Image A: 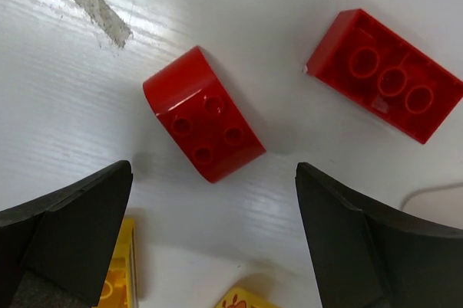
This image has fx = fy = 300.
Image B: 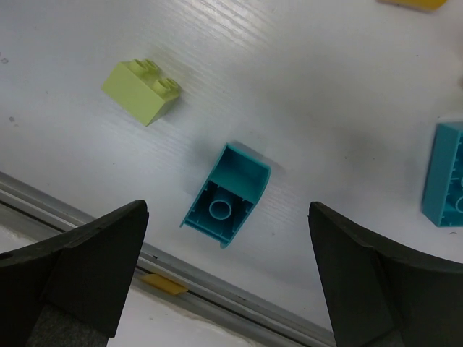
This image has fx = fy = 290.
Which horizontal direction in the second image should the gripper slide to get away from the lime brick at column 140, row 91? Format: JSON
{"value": "right"}
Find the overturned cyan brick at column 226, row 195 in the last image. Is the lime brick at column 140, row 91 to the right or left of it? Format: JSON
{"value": "left"}
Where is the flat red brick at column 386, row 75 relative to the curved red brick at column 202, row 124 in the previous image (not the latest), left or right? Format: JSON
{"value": "right"}
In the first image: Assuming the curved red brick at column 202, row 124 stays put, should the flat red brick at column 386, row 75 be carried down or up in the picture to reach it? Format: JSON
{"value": "down"}
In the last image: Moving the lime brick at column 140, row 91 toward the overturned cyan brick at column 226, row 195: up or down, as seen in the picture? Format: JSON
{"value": "down"}
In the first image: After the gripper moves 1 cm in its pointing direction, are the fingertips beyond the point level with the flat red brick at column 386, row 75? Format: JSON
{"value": false}
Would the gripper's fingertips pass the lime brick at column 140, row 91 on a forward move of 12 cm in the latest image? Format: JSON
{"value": true}
